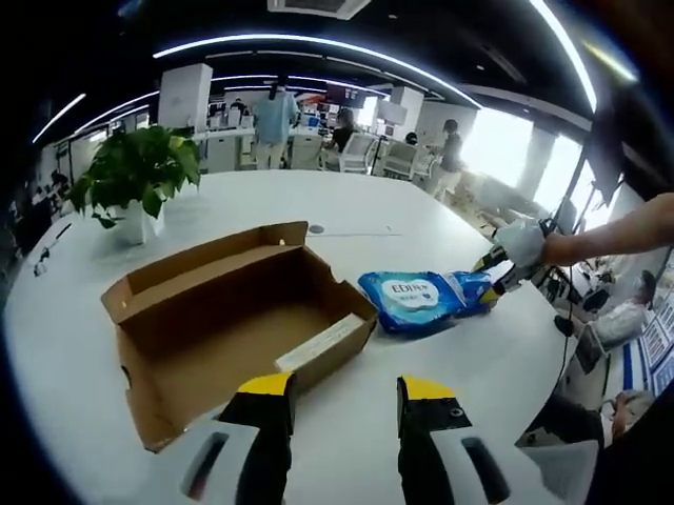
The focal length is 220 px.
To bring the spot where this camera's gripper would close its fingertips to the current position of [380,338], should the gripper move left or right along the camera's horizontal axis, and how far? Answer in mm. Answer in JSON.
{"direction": "right", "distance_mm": 54}

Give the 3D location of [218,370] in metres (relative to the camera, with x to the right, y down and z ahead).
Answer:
(-0.166, 0.124, 0.232)

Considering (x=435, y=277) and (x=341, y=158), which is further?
(x=341, y=158)

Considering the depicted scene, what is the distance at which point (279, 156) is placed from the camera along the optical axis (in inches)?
92.28

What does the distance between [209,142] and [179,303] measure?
3.04 meters

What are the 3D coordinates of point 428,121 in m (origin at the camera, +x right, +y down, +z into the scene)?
(2.084, -3.956, 4.456)

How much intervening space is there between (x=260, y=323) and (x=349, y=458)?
0.724ft

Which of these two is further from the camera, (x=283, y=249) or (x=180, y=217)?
(x=180, y=217)

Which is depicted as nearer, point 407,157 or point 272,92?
point 272,92

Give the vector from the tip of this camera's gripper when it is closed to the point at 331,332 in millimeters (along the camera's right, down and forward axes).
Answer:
(-16, 16, 122)

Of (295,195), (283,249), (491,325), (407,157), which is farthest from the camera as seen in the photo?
(407,157)

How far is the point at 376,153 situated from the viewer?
3.07 m

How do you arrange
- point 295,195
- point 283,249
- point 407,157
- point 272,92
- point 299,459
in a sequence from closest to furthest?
point 299,459 → point 283,249 → point 295,195 → point 272,92 → point 407,157

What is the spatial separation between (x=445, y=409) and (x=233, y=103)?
6189 mm

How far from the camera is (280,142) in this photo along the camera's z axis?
2.17 metres

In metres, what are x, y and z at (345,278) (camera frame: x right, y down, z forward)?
(-0.003, 0.007, 0.425)

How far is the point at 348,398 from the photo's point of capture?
249 millimetres

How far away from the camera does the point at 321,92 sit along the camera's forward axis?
4.35 meters

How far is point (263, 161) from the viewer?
2.33 metres

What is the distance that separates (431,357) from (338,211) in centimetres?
48.7

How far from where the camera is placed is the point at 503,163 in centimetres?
327.2

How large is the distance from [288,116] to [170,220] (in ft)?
7.34

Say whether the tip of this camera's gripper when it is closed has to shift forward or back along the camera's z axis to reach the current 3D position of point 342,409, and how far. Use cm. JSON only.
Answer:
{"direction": "forward", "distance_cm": 11.1}

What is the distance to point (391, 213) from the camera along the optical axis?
72.2 cm

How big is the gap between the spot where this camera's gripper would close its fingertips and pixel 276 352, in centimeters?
18.5

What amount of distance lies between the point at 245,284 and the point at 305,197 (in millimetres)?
496

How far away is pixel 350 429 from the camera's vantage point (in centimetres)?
21.7
